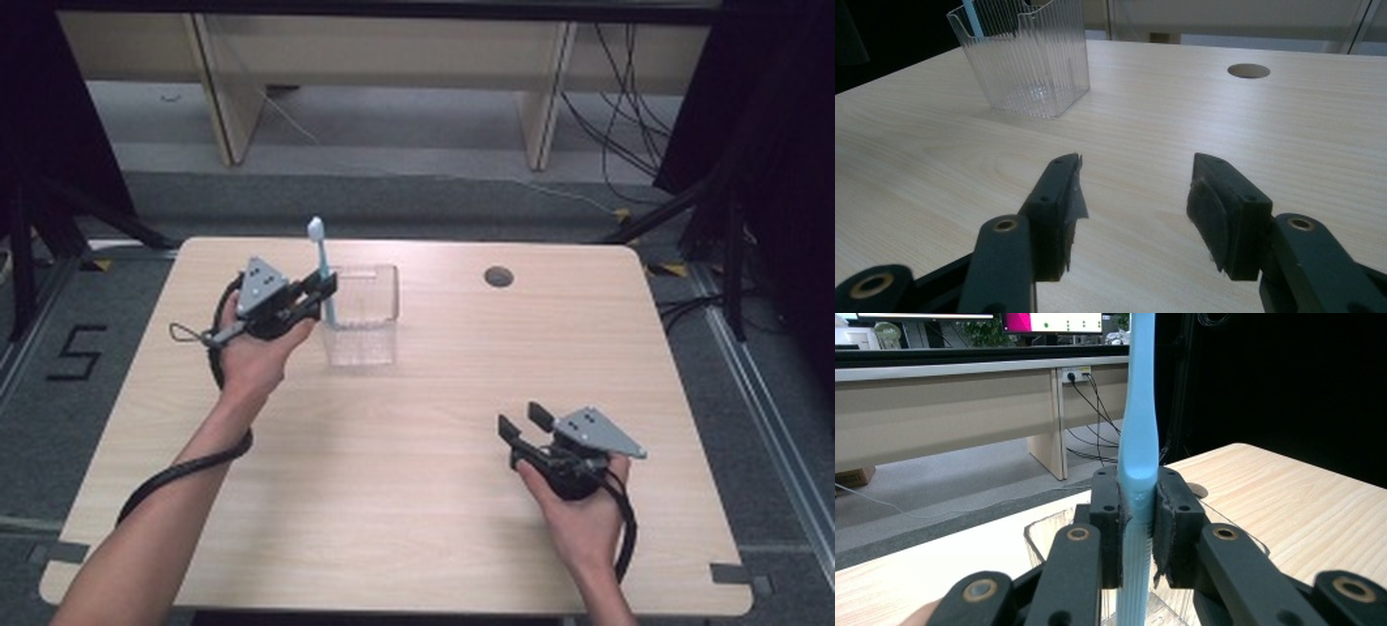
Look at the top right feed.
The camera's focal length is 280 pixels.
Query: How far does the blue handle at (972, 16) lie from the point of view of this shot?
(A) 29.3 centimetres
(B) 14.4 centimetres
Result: (A) 29.3 centimetres
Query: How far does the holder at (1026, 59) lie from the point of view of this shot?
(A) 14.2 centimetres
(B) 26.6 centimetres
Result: (B) 26.6 centimetres
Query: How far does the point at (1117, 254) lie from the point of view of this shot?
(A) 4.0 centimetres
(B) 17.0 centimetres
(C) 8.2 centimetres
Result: (B) 17.0 centimetres
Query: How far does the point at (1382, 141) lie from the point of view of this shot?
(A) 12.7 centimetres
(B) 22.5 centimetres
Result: (B) 22.5 centimetres
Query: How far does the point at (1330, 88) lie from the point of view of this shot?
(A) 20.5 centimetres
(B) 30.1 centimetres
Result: (B) 30.1 centimetres
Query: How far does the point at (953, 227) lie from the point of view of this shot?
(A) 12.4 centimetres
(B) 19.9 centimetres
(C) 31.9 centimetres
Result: (B) 19.9 centimetres
